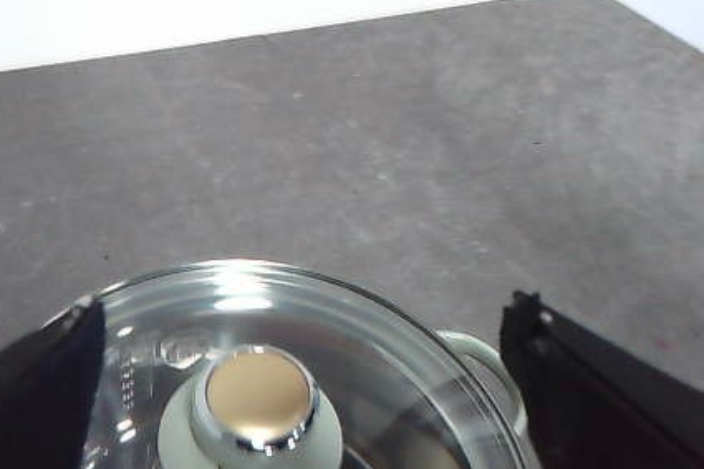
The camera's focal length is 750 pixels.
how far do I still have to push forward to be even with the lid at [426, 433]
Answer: Roughly 0.180 m ahead of the tips.
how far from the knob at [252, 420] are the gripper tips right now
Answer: The knob at [252, 420] is 0.141 m away.
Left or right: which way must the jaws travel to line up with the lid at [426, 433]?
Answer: From what I can see, right.
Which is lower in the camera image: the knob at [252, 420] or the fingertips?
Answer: In the camera image, the knob at [252, 420] appears lower than the fingertips.
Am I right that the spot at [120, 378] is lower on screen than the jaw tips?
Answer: Yes.
